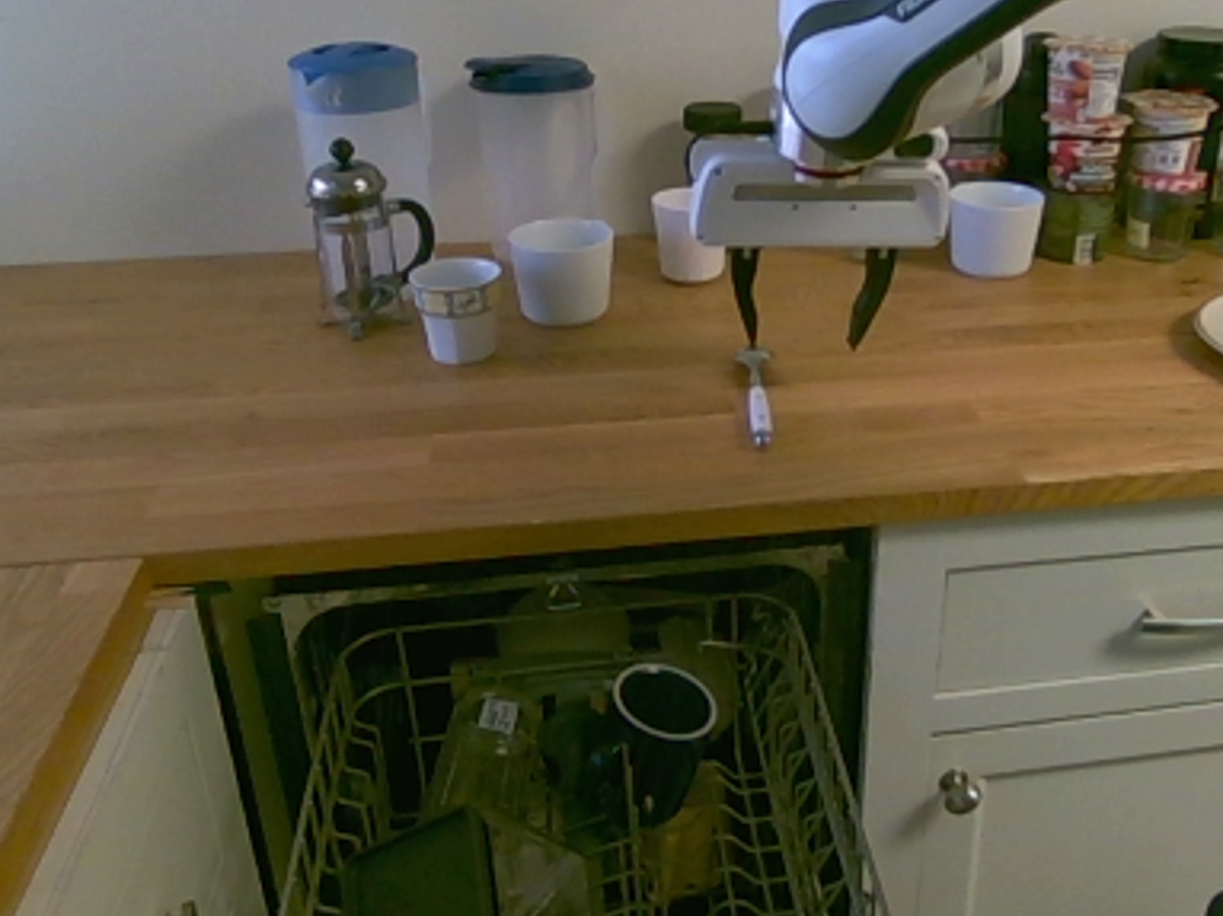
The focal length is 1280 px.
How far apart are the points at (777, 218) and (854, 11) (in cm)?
23.9
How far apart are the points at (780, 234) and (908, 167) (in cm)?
10.9
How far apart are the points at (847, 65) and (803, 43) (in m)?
0.037
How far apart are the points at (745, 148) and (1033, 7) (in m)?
0.303
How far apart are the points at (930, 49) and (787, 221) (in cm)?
26.4
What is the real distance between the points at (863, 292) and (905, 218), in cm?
7.3
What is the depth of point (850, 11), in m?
0.761
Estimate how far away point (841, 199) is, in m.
0.974
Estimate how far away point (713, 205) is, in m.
0.964
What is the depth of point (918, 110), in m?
0.784
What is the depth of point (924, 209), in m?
0.982
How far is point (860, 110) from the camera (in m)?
0.771
